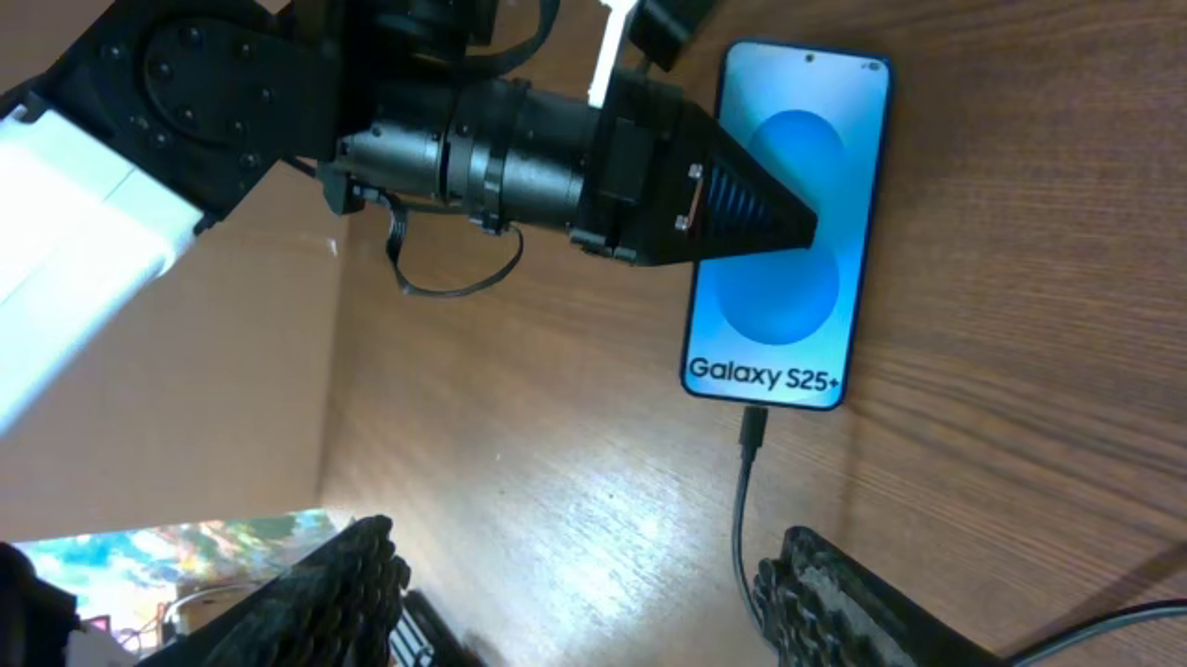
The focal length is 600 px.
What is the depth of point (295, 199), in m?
0.788
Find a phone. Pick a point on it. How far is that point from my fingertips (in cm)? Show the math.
Where the fingertips would meet: at (586, 552), depth ≈ 9.5 cm
Phone: at (802, 95), depth ≈ 27.0 cm
Ahead = object depth − fingertip depth = 27.0 − 9.5 = 17.5 cm
Right of the fingertips ≈ 9.7 cm
Down from the fingertips ≈ -14.1 cm
Distance = √(ahead² + right² + down²) = √(17.5² + 9.7² + (-14.1)²) = 24.5 cm
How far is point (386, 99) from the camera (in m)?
0.219
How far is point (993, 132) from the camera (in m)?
0.236
